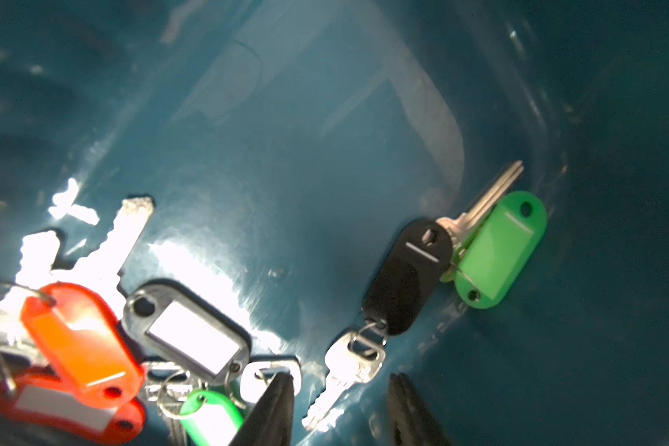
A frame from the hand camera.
Input: Which half of a mirrored copy of this photo contains the black-framed white tag located at (189, 334), right or left?
Output: Right.
Input: Suppose the arm on whichever side of the frame is closer handles the black-framed white tag located at (189, 334). Is that the right-side arm?
Output: No.
